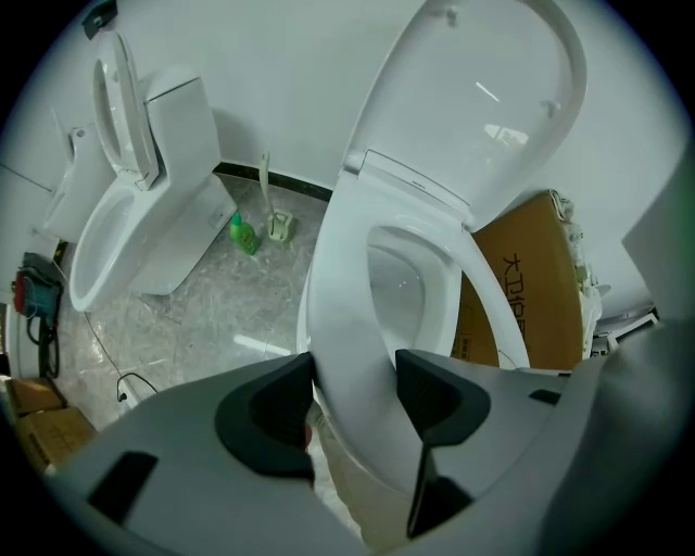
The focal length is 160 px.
Operator: Work out which of the surface at 446,161 and the surface at 305,186 is closer to the camera.
Robot: the surface at 446,161
Operator: Could you work out the distance between the surface at 446,161 and the surface at 449,228? Roughly is fine.
Robot: ~16 cm
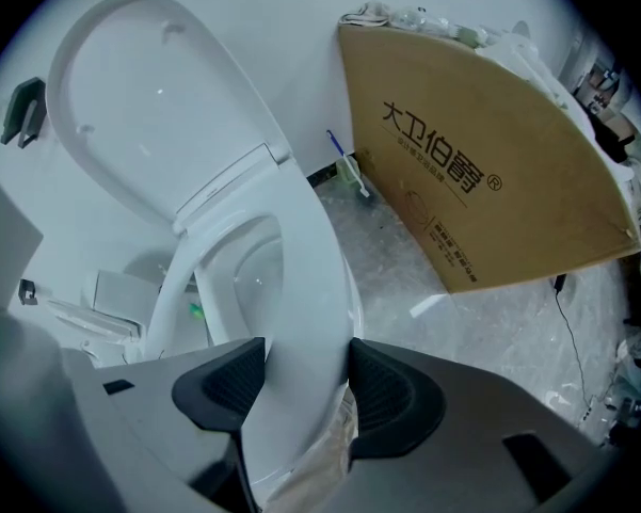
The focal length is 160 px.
Operator: Work out which of the surface at 321,124 and the surface at 402,214 is closer to the camera.
Robot: the surface at 321,124
Operator: Could you work out the distance between the surface at 402,214 and the surface at 180,253? Roughly is fine.
Robot: ~80 cm
